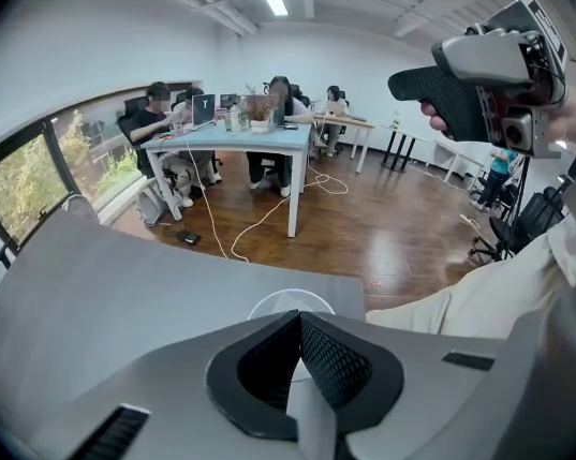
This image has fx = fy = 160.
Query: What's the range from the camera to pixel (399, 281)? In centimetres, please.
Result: ~105.2 cm
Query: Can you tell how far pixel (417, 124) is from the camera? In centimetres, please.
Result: ~279.4 cm
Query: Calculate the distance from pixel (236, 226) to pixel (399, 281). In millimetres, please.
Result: ~1406 mm
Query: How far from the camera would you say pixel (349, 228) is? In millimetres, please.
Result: ~1439 mm
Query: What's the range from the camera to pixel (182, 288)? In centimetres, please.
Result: ~22.0 cm
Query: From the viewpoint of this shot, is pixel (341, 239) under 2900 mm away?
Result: Yes
